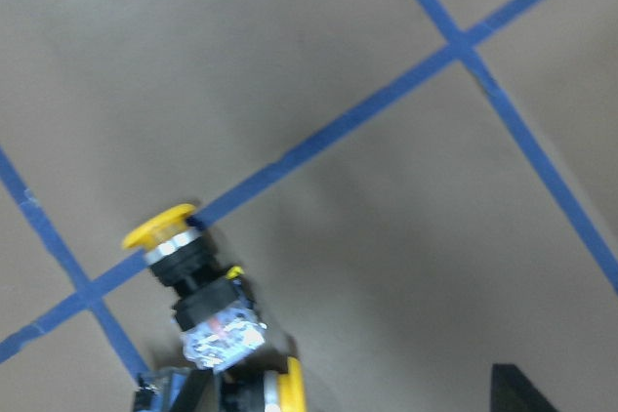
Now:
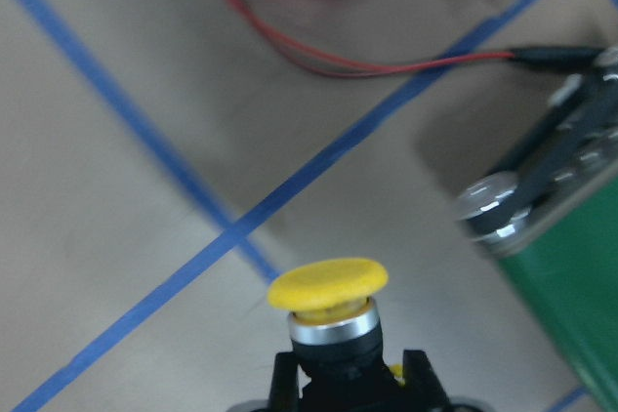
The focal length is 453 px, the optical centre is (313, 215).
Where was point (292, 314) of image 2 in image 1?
moved
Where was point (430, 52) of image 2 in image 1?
out of view
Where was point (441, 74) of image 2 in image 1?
out of view
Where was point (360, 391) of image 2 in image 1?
moved
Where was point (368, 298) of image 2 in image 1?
moved
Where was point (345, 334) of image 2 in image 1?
moved
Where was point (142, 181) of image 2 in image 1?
out of view
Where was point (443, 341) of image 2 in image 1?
out of view
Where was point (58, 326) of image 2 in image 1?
[372, 46]
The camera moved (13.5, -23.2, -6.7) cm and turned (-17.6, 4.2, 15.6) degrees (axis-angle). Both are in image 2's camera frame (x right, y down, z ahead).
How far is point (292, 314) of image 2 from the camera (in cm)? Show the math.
In image 1: it moved, so can't triangulate
Depth by eye: about 14.6 cm
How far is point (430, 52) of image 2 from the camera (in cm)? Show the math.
In image 1: out of view, so can't triangulate
Depth by eye: about 25.6 cm
